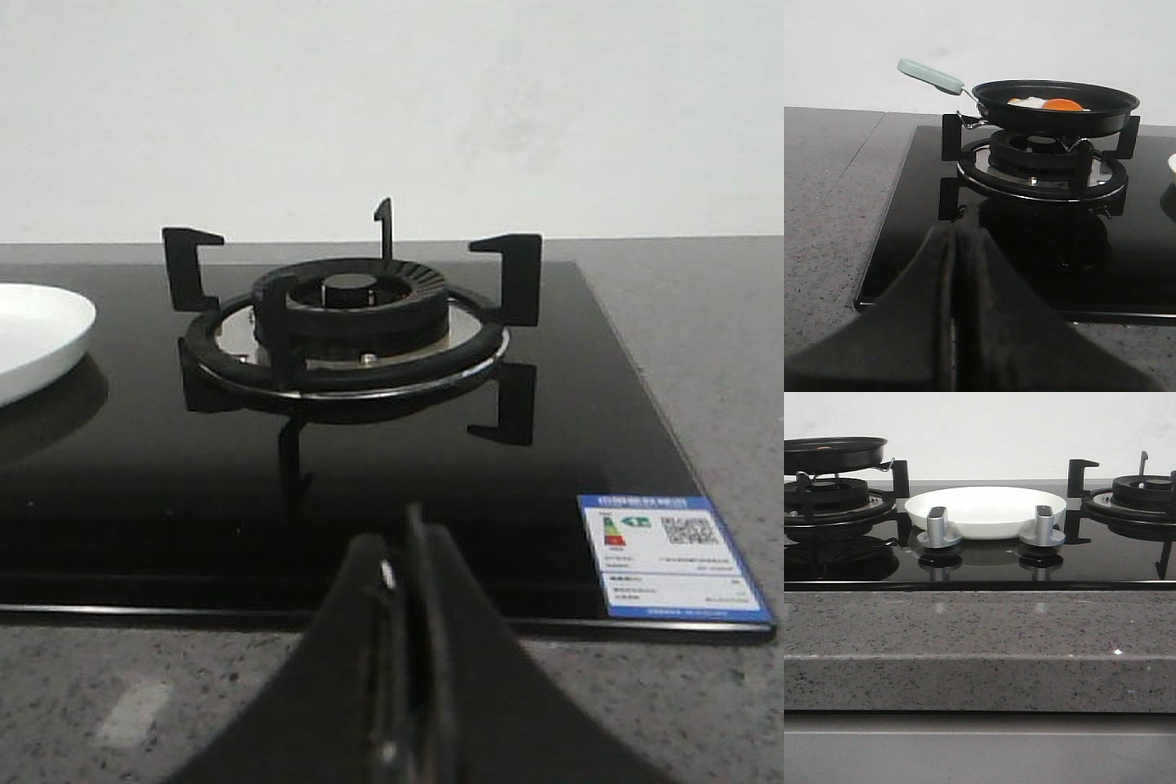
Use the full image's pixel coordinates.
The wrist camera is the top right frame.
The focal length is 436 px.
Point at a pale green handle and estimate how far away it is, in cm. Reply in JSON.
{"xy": [932, 76], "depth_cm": 39.8}
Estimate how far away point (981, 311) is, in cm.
8.0
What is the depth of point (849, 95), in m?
0.72
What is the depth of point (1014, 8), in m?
0.68
